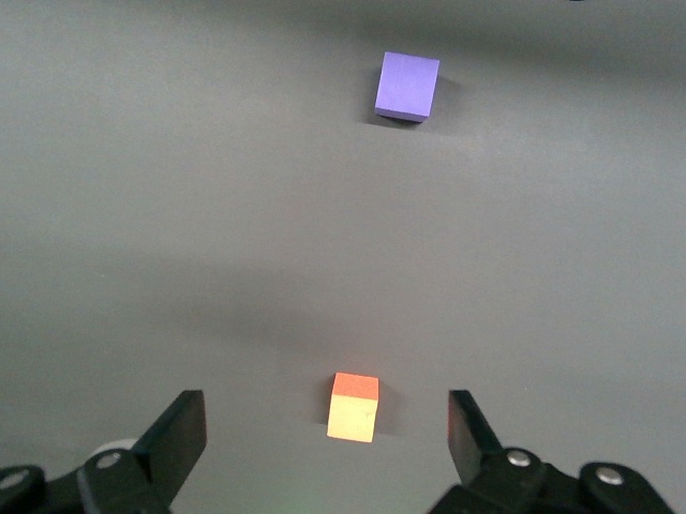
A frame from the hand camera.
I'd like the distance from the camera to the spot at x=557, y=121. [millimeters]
505 millimeters.
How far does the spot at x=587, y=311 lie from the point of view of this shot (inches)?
Approximately 21.6 inches.
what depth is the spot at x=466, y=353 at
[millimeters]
Close to 571 millimeters.
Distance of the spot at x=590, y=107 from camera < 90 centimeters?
yes
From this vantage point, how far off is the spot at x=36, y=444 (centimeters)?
64.9 centimeters or so.
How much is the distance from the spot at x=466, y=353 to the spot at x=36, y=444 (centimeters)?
It comes to 67.9 centimeters.
